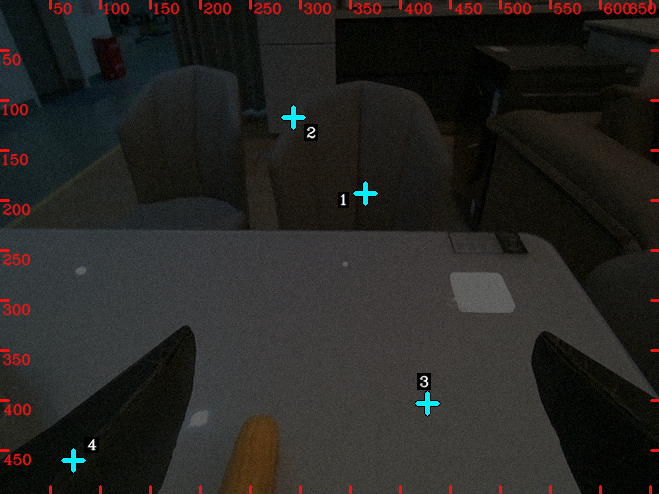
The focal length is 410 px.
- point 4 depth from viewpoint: 0.061 m.
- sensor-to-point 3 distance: 0.495 m.
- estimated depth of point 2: 1.012 m.
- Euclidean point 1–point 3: 0.667 m.
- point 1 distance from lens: 1.071 m.
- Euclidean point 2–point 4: 1.020 m.
